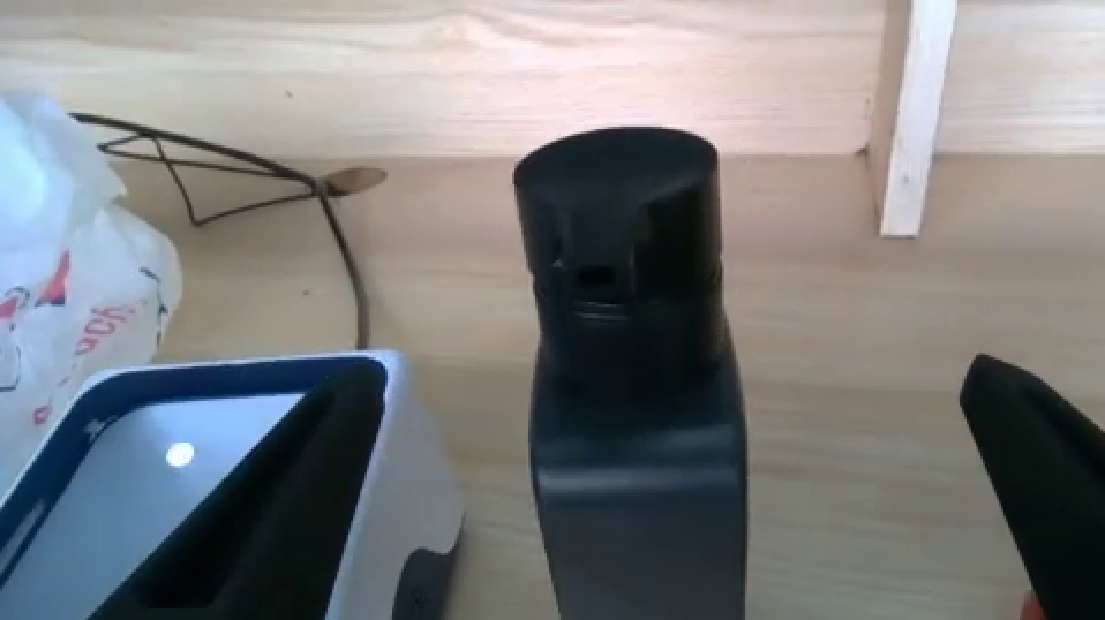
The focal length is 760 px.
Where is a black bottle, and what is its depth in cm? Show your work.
Location: (637, 554)
Endpoints: (529, 454), (745, 442)
Span in the image = √((745 - 529)² + (454 - 442)²) = 216 px
Real span ≈ 3.4 cm
Depth = focal length × real span / span in the image = 760 × 3.4 / 216 = 12.0 cm
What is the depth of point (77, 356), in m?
0.302
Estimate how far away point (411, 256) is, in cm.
40.7
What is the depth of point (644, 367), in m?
0.118
